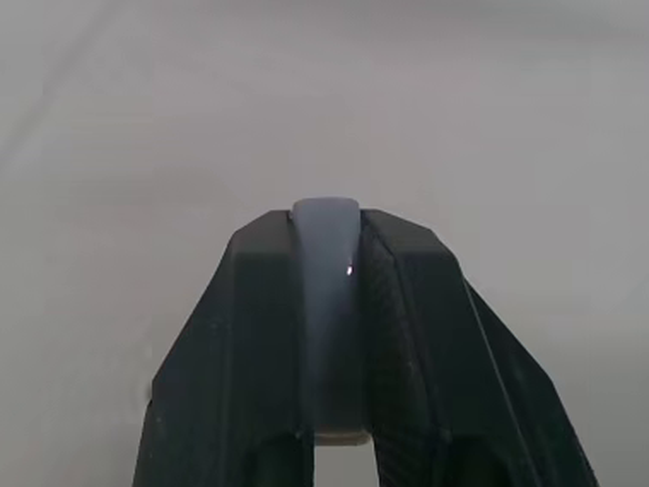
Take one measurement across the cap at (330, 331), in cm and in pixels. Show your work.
Actual span: about 3.1 cm
Edge pixels: (324, 199), (336, 445)
Span in the image = sqrt((336 - 324)^2 + (445 - 199)^2) = 246 px
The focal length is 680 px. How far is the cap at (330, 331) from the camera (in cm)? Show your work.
Depth = focal length * actual span / span in the image = 680 * 3.1 / 246 = 8.6 cm
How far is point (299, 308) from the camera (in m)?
0.069
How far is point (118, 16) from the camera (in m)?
0.235
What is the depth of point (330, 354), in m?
0.081
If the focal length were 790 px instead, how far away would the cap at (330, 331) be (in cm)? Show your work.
Depth = focal length * actual span / span in the image = 790 * 3.1 / 246 = 10.0 cm
